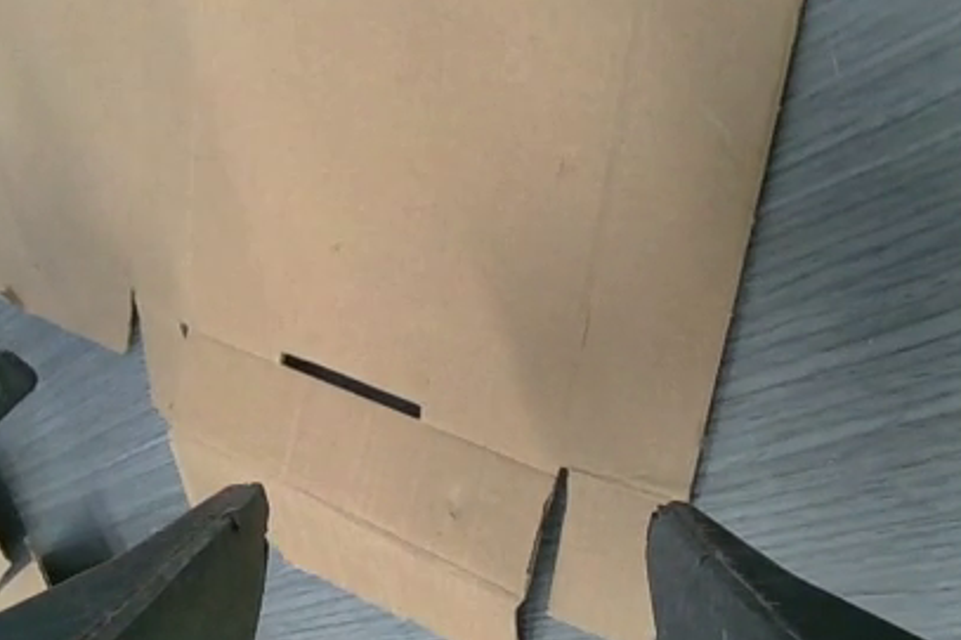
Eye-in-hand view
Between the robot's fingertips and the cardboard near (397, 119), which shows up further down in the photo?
The robot's fingertips
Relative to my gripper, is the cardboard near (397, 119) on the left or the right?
Left
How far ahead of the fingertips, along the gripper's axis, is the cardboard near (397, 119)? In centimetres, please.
11.3 centimetres
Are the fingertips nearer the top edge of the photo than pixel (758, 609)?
Yes
